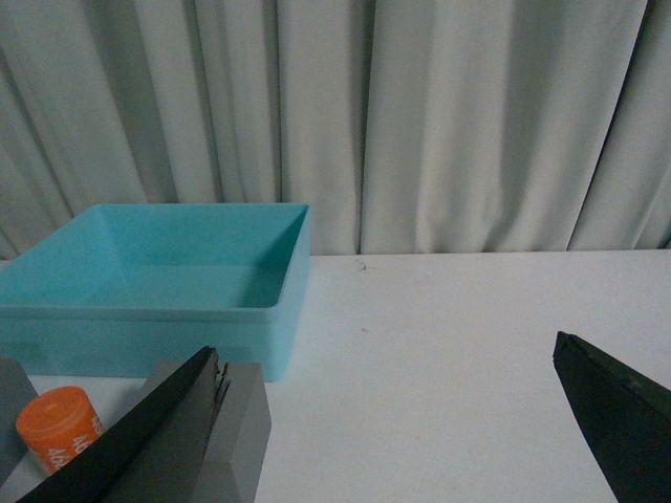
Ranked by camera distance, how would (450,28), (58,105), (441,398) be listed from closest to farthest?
(441,398), (450,28), (58,105)

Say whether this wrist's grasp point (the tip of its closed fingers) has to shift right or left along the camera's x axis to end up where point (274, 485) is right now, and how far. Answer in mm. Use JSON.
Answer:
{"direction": "left", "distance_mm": 60}

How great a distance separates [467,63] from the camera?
0.498 meters

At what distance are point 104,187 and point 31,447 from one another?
38.9 centimetres

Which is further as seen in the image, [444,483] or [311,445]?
[311,445]

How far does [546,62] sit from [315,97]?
11.07 inches

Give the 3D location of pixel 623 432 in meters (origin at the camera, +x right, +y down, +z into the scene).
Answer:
(0.055, 0.034, 0.080)

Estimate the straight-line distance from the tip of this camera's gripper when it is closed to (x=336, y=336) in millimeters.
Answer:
406

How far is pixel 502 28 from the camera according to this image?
18.85 inches

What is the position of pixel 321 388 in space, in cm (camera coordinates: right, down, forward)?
(-1.5, 13.7, 43.4)

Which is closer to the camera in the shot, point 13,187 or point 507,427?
point 507,427

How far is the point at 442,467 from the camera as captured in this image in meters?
0.357

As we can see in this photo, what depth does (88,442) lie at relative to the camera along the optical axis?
315 millimetres

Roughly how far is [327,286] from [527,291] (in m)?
0.276

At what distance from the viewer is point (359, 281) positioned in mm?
597

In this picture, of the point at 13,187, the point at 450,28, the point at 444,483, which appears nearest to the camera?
the point at 444,483

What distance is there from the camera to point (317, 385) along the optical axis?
1.436 feet

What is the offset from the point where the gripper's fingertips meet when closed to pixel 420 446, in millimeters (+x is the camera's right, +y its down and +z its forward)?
(69, 149, 274)

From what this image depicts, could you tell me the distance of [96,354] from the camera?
427mm

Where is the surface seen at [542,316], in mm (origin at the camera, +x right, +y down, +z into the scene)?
(261, 77, 525)

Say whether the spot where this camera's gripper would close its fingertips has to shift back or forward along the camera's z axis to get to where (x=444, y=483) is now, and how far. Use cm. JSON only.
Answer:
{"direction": "forward", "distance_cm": 24.5}

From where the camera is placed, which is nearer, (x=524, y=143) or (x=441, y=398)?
(x=441, y=398)

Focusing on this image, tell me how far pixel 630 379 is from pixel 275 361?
0.370 metres

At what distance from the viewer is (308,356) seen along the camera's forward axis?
0.473 m

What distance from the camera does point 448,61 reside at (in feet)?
1.603

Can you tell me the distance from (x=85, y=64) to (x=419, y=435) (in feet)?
1.846

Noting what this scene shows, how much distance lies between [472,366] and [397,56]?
36.2 cm
